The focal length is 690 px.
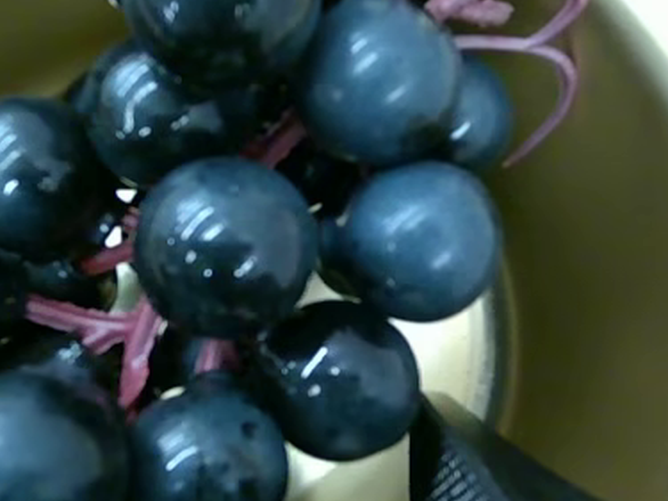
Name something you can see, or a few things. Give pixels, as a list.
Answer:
- pot [617, 245]

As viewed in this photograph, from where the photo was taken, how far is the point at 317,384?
3.50 inches

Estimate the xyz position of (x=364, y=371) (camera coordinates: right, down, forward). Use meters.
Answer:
(0.004, 0.016, 0.090)

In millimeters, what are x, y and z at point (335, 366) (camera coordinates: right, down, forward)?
(0, 15, 89)

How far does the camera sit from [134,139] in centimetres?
8.5

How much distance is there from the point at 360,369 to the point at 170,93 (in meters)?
0.042

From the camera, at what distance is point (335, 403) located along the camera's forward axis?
0.292 feet

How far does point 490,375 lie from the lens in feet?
0.510

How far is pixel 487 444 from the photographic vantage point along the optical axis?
0.093 m

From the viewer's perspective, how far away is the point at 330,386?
3.50 inches

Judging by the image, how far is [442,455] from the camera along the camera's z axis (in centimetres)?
10.0

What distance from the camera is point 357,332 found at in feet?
0.300
